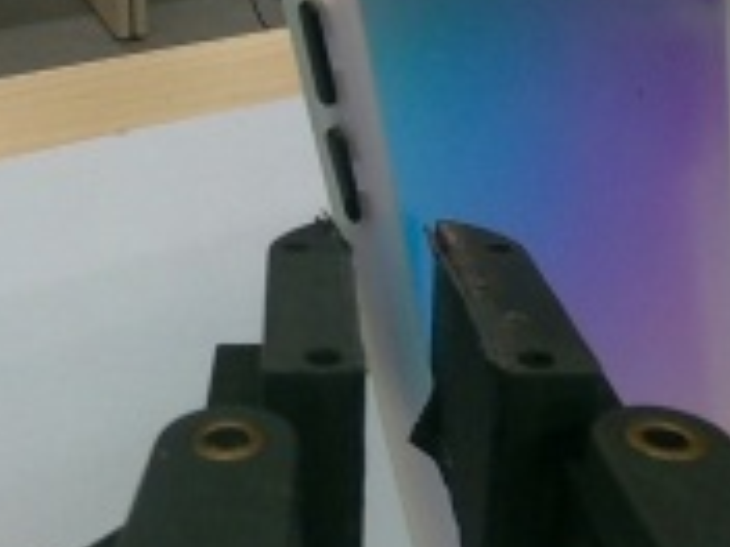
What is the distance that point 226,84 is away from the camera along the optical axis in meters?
0.457

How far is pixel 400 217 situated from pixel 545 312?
0.031m

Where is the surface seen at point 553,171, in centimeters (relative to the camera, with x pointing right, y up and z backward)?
(2.8, 1.5, -13.5)

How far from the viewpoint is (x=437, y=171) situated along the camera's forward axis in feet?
0.388

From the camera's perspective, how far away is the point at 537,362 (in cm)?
7.9

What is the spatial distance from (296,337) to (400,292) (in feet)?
0.103

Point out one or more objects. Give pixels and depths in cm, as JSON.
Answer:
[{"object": "phone case", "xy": [557, 51], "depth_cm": 12.8}]

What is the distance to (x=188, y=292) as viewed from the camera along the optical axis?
12.37 inches

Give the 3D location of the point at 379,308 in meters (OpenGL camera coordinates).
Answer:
(0.002, -0.004, -0.112)

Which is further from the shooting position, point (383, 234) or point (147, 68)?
point (147, 68)

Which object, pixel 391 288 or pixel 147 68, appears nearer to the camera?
pixel 391 288

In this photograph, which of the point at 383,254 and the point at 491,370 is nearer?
the point at 491,370

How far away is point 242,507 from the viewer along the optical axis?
2.47 inches

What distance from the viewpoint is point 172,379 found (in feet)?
0.931

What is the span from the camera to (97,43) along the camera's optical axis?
1.812m

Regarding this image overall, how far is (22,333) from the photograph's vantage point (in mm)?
289

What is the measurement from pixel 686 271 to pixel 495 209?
0.042 m

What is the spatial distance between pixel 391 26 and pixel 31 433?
0.199 m
